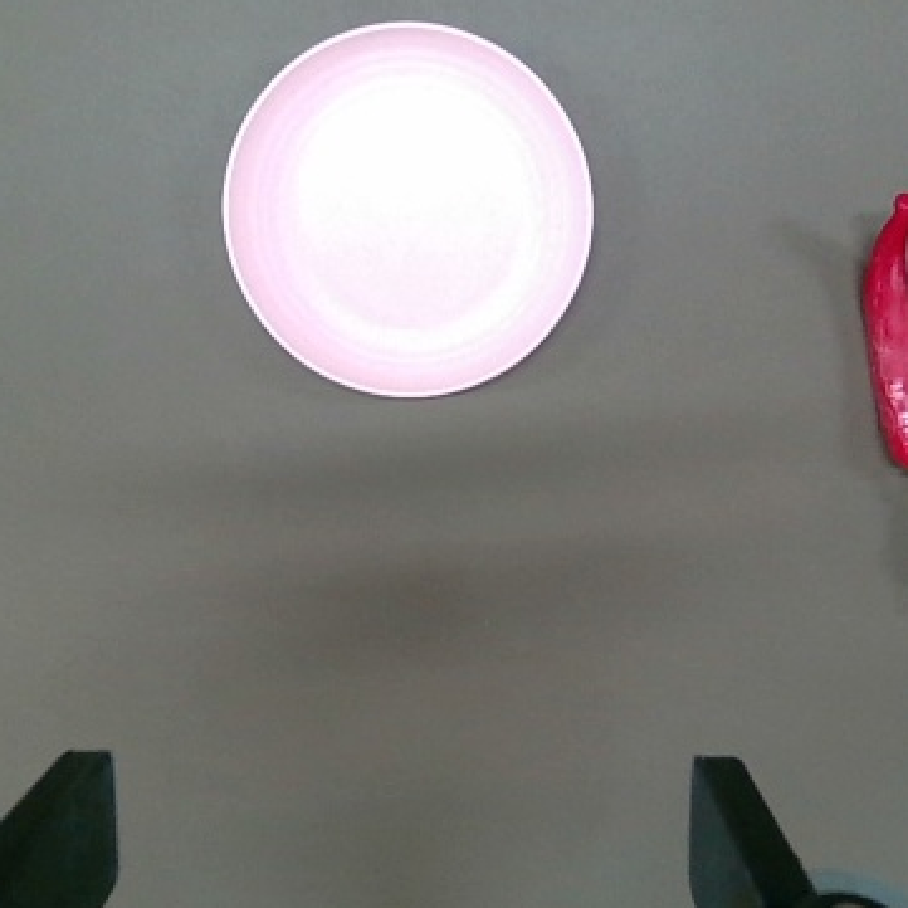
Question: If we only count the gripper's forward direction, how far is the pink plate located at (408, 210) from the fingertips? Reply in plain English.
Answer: Approximately 389 millimeters.

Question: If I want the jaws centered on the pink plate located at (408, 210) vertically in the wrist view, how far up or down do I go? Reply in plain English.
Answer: Nudge it 138 millimeters up.

